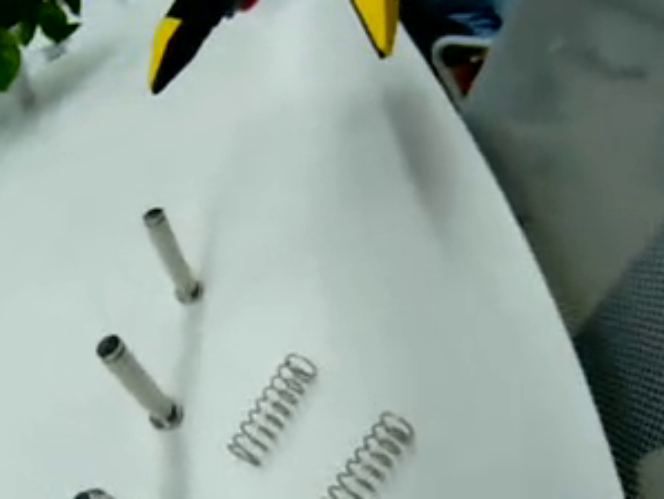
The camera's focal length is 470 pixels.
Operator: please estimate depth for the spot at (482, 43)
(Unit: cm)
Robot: 97.7 centimetres
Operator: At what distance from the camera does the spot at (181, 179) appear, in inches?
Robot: 13.7 inches
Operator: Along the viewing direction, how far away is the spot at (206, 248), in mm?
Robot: 286 millimetres
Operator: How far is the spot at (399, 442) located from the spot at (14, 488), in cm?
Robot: 19.5 centimetres
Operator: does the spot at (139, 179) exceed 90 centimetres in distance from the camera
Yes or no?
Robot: no
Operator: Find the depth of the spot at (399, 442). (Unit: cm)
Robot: 18.4 centimetres
